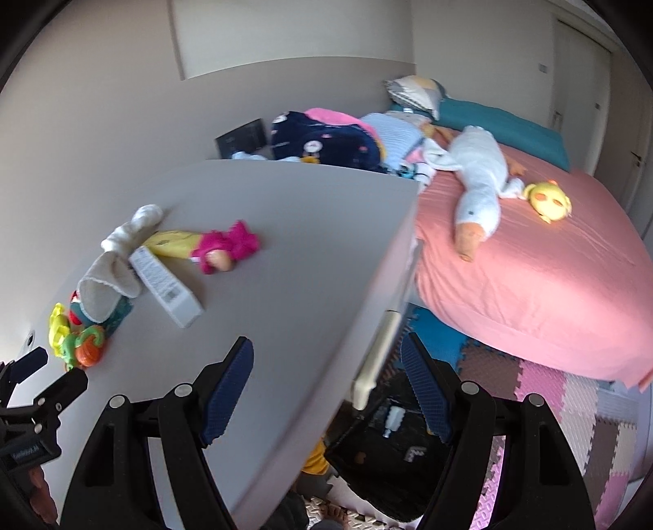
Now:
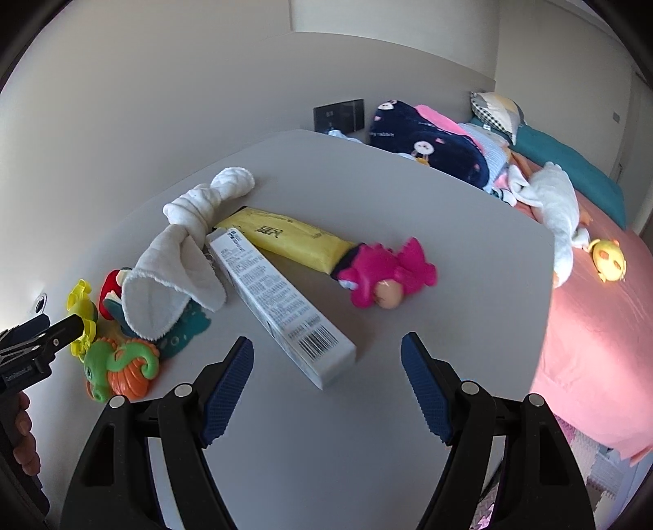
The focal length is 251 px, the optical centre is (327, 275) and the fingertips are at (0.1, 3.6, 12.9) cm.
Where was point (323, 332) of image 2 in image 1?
[175, 289]
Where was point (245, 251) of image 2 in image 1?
[145, 257]
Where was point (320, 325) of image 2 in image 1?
[174, 286]
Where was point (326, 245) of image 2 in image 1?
[191, 241]
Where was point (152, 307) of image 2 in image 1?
[98, 302]
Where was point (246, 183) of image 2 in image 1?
[155, 214]
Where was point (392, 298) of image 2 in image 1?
[223, 262]
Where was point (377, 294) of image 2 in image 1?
[210, 262]
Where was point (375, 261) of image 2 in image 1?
[207, 241]
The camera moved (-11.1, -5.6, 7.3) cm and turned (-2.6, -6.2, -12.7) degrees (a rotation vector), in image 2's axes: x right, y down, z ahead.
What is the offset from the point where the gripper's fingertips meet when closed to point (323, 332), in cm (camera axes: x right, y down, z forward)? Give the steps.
In image 1: (175, 289)
Lens distortion: too large to triangulate
Depth by eye ~ 13.7 cm
Right of the camera = (x - centre x) * depth / focal length = (323 - 327) * 13.7 / 251 = -0.2 cm
Down from the camera = (y - centre y) * depth / focal length = (332 - 275) * 13.7 / 251 = 3.1 cm
From the fingertips = (right, down, depth) - fingertips = (-0.2, 3.1, 13.7) - (0.1, 3.6, 12.9) = (-0.3, -0.5, 0.8) cm
Between the fingers? maybe
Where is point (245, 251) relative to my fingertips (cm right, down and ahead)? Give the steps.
In image 1: (145, 257)
Lens distortion: too large to triangulate
Depth by eye ~ 18.0 cm
Right of the camera ~ -6.1 cm
Down from the camera ~ -1.8 cm
From the fingertips = (right, down, depth) - fingertips = (-6.1, -1.8, 18.0) - (0.1, 3.6, 12.9) = (-6.2, -5.4, 5.1) cm
Between the fingers? no
